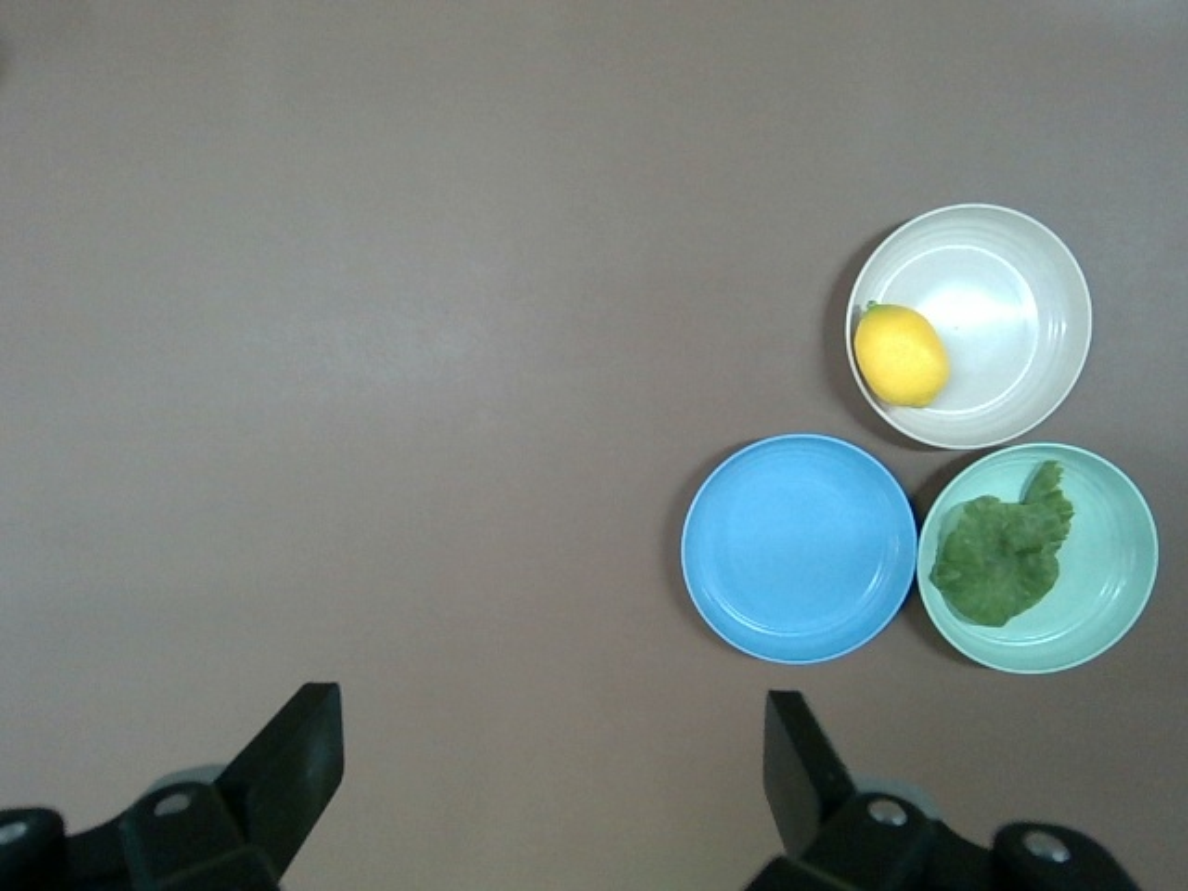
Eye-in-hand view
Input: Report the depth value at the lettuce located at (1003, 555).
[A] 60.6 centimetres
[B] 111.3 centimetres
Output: A
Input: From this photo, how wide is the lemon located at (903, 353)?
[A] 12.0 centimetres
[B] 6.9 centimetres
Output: B
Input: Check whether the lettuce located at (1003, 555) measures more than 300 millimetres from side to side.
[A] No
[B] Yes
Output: A
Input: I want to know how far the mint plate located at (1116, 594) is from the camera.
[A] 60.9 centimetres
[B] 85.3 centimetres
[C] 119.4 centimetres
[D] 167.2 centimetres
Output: A
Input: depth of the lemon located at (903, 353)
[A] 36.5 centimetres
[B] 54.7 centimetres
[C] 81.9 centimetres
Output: B
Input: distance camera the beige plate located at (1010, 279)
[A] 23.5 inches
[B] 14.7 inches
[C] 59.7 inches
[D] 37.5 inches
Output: A
